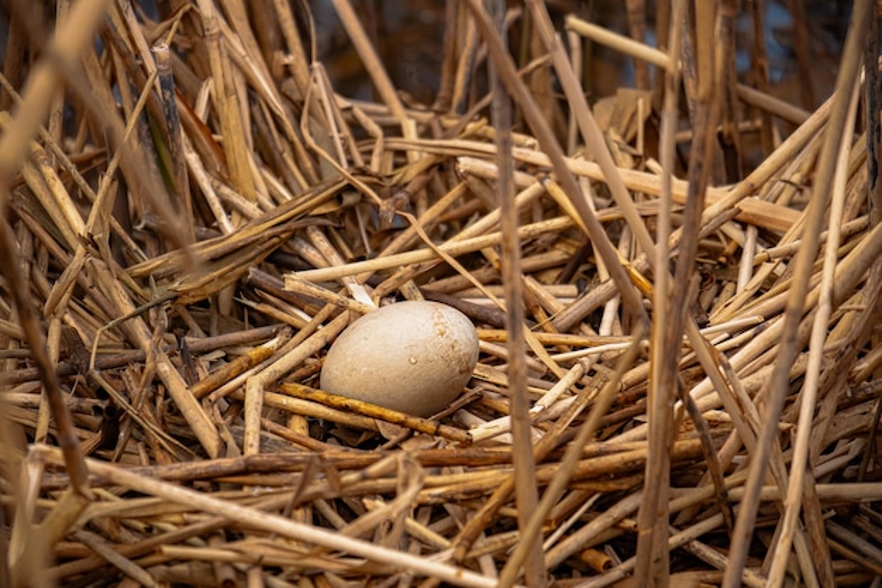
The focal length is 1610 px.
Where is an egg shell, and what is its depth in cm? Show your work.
Position in the image: (403, 357)
Opposite edges: (321, 371), (476, 346)
Span in the image = sqrt((476 - 321)^2 + (371 - 346)^2) = 157 px
Real span ≈ 8.6 cm
Depth = focal length * real span / span in the image = 1610 * 8.6 / 157 = 88.2 cm
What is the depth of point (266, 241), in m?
0.987
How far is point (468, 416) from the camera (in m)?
0.905
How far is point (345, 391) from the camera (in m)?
0.885
